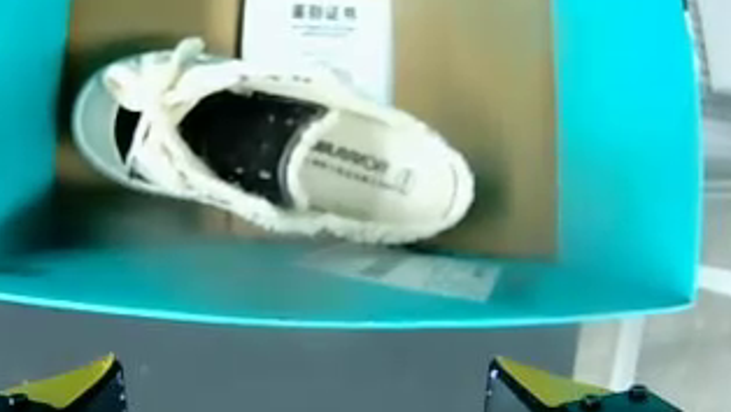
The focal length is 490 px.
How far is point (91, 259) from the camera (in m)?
0.283
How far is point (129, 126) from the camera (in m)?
0.283
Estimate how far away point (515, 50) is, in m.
0.342
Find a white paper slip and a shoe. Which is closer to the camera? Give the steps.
White paper slip: at (303, 22), depth ≈ 34.4 cm
Shoe: at (294, 154), depth ≈ 25.5 cm
Compare the depths: 25.5 < 34.4
Closer: shoe
